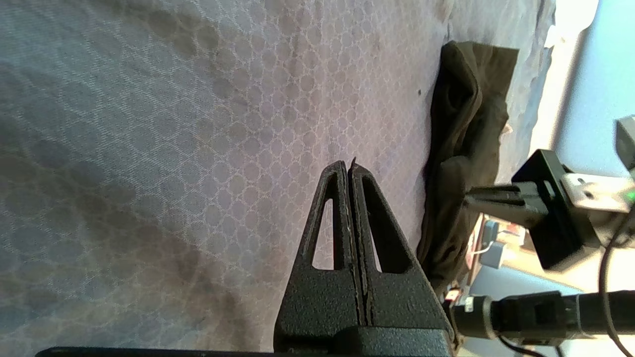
Q1. Estimate the camera's range to the spot at pixel (x=466, y=67). Report lengths in centimeters.
A1. about 27.0 cm

Q2. Find the distance between the spot at pixel (x=454, y=72) and the camera. Report lengths in centimeters.
A2. about 27.6 cm

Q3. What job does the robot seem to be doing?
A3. It seems to be handling a dark piece of cloth on a patterned sheet, perhaps to pick it up or fold it.

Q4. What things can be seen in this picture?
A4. A black gripper, a grey patterned sheet, a crumpled dark cloth, and part of some black equipment with a cable.

Q5. How far away from the viewer does the garment near (x=461, y=149) sit? Report lengths in centimeters.
A5. about 32.2 cm

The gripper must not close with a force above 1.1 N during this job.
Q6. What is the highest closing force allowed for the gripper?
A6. 1.1 N

Q7. Determine whether the spot at pixel (x=2, y=115) is positioned at a distance of less than 10 cm from the camera.
A7. yes

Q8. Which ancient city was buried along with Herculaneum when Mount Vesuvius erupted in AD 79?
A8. The Roman city of Pompeii was buried in that eruption.

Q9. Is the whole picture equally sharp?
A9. No, the right side is blurrier.

